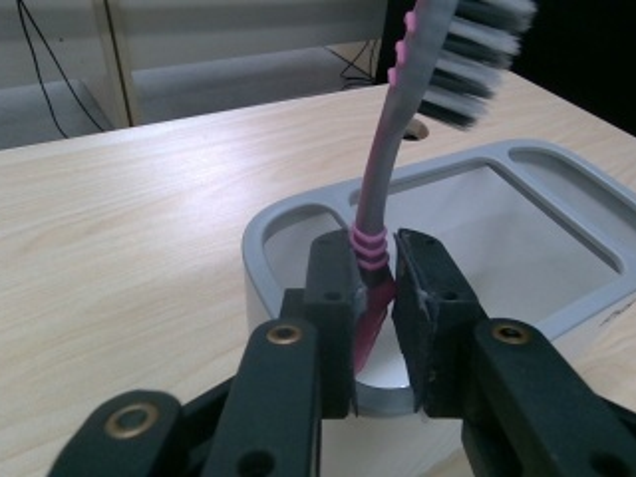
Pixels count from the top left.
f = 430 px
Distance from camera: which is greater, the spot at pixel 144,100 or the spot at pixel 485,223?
The spot at pixel 144,100.
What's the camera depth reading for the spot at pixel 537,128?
Approx. 44.9 cm.
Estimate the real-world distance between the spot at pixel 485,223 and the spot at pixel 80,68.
Approx. 139.7 cm.
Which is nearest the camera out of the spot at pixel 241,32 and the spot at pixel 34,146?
The spot at pixel 34,146.
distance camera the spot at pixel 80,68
Approx. 126.6 cm.
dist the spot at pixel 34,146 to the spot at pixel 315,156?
Approx. 21.4 cm.
